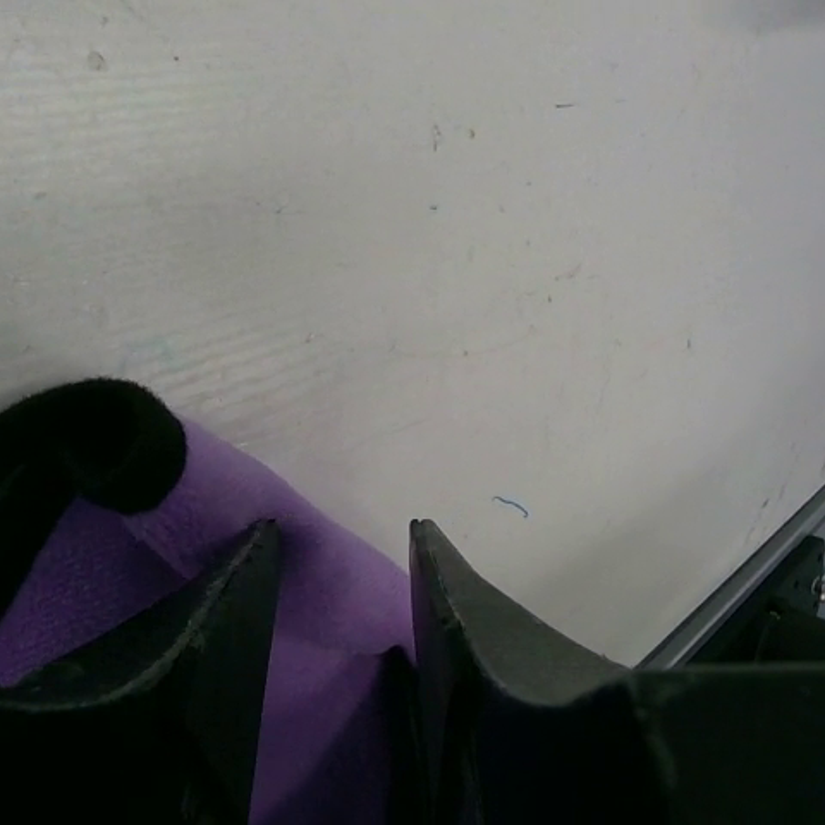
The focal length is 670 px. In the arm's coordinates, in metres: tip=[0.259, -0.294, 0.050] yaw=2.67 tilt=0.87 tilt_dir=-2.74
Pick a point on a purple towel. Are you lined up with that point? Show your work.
Purple towel: pixel (105, 566)
Going straight down, the gripper lands at: (289, 499)
Gap right in the picture ≈ -0.042 m
Gap up in the picture ≈ -0.010 m
Picture right, in the arm's axes = (cos(yaw), sin(yaw)) = (cos(2.67), sin(2.67)) = (-0.891, 0.454)
Picture up, in the arm's axes = (-sin(yaw), cos(yaw)) = (-0.454, -0.891)
Move = gap right * picture right + gap up * picture up = -0.042 * (-0.891, 0.454) + (-0.010) * (-0.454, -0.891) = (0.042, -0.010) m
Target = tip + move = (0.259, -0.294) + (0.042, -0.010) = (0.301, -0.304) m
Length of the move = sqrt(0.042^2 + (-0.010)^2) = 0.043 m
Lined up (within 0.02 m)? 0.043 >= 0.02, so no
